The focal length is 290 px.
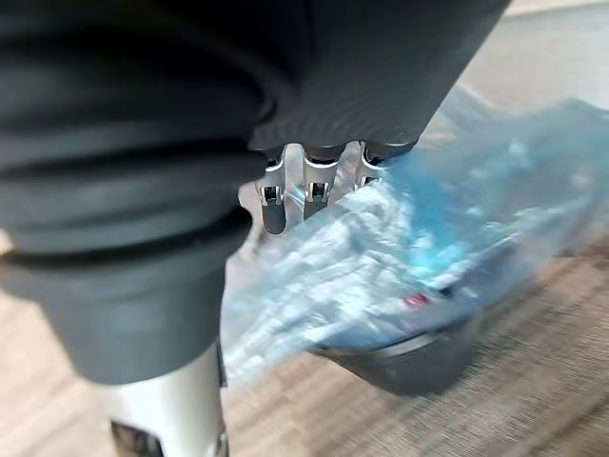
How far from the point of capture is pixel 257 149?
0.079m

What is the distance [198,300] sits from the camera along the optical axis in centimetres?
6.3

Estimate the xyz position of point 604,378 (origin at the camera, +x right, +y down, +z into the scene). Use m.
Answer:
(0.327, 0.147, 0.296)

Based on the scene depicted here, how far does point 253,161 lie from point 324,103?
21 millimetres

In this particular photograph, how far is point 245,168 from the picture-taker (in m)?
0.063

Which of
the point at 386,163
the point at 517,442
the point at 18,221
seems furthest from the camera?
the point at 517,442

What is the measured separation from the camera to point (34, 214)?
0.142 feet

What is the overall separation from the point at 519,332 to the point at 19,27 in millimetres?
465

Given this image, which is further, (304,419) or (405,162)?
(304,419)

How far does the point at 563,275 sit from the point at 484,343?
13.2 cm

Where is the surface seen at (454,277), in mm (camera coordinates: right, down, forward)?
(68, 16, 125)

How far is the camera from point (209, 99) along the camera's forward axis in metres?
0.049

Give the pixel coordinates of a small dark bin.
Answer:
(409, 362)

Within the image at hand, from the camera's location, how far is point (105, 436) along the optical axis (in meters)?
0.573

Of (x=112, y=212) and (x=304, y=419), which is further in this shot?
(x=304, y=419)

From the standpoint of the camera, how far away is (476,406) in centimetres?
33.5

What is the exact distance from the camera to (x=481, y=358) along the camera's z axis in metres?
0.358

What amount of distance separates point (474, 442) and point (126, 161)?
1.402 ft
